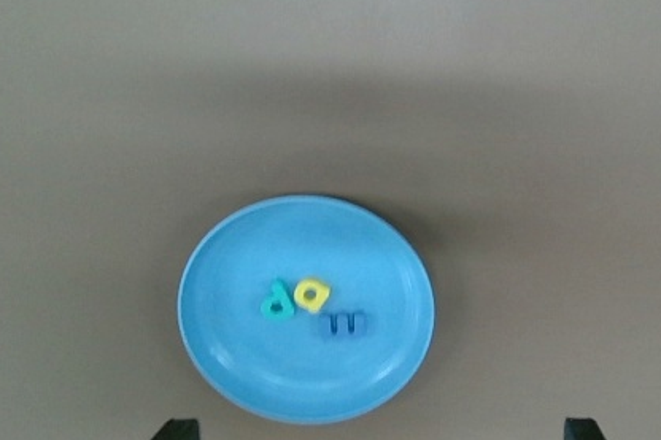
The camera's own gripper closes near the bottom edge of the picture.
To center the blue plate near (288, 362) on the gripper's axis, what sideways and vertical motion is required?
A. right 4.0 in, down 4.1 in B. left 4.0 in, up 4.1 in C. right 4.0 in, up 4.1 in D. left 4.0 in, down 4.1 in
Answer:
D
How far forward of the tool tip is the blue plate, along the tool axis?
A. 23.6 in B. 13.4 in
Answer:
B
